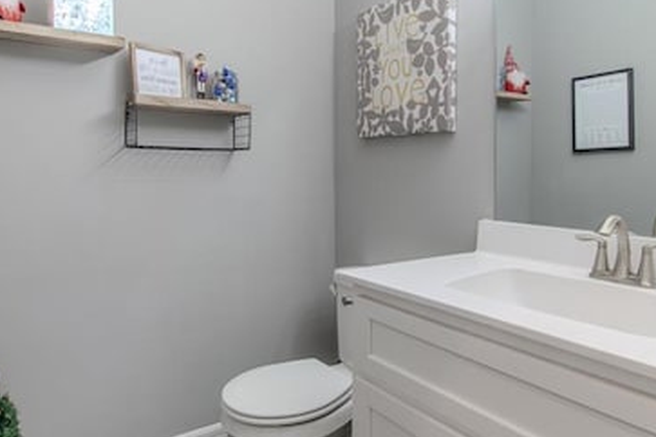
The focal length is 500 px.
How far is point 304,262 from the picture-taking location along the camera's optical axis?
228cm

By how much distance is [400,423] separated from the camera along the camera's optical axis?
119 cm

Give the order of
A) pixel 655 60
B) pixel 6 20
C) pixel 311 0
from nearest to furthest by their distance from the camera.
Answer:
1. pixel 655 60
2. pixel 6 20
3. pixel 311 0

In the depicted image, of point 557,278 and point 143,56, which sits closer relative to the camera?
point 557,278

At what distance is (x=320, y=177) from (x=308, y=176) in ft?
0.22

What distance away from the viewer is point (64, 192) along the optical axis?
5.67 ft

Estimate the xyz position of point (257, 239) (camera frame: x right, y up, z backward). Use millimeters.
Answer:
(-289, -80, -2138)

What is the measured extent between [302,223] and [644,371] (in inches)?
65.8

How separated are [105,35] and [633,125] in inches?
63.0

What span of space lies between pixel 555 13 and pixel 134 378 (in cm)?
187

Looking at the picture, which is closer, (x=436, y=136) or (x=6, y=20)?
(x=6, y=20)

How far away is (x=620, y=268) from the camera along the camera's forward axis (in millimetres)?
1184

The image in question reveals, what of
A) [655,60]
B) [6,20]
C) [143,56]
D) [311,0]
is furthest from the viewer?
[311,0]

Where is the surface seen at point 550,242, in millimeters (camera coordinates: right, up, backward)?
(647, -67, -1418)

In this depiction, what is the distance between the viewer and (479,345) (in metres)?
0.97

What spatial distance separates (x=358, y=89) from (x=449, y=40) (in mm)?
519

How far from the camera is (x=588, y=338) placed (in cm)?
79

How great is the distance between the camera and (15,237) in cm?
167

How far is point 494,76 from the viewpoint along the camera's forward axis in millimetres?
1548

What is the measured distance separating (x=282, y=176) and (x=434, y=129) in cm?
74

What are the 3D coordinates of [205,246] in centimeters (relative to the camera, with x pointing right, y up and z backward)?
(-47, -10, -201)

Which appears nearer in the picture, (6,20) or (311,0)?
(6,20)

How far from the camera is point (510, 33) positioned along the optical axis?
1.50m
